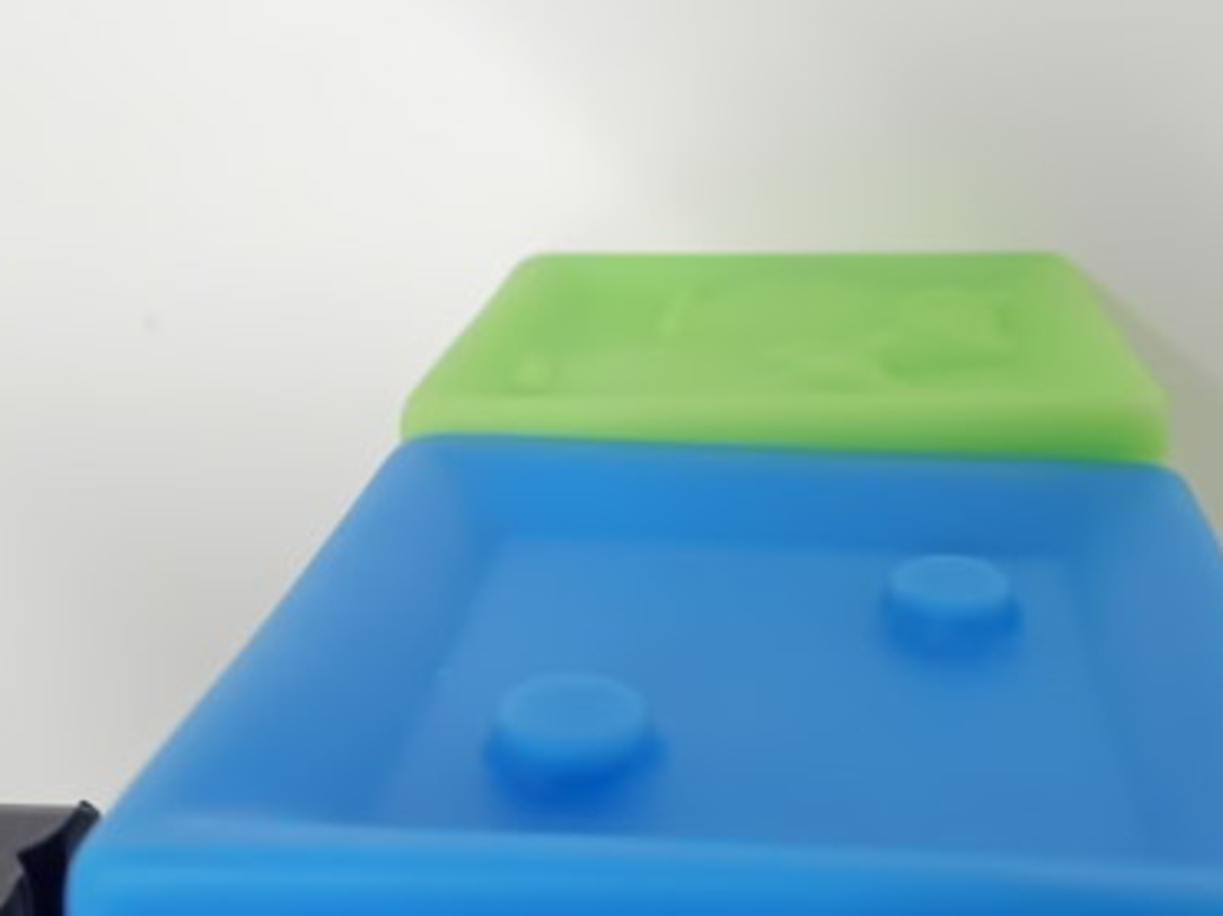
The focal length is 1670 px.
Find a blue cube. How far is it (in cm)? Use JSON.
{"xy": [667, 825], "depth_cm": 7.2}
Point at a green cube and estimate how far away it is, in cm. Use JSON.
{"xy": [776, 350], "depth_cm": 13.1}
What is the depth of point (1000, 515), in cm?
10.5
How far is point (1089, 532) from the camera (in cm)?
10.3
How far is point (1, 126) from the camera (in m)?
0.158
